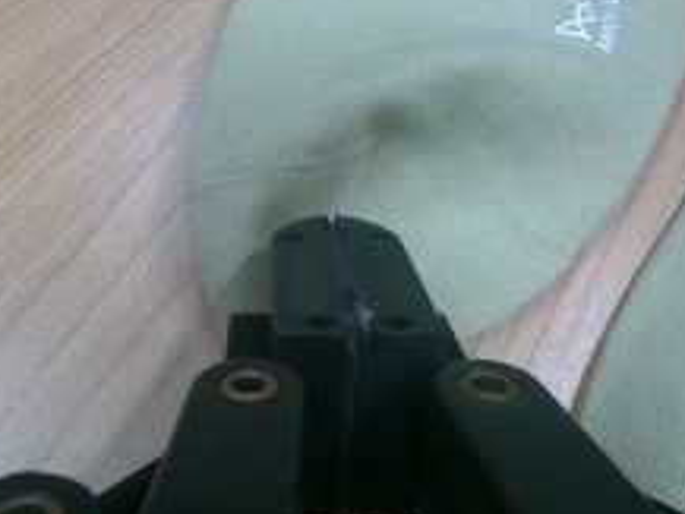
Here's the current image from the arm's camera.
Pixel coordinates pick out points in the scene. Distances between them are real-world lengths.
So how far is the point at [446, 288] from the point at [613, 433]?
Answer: 1.4 inches
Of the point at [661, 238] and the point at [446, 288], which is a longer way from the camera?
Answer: the point at [661, 238]
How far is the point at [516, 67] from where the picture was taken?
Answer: 4.5 inches
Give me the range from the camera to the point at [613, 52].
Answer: 4.9 inches
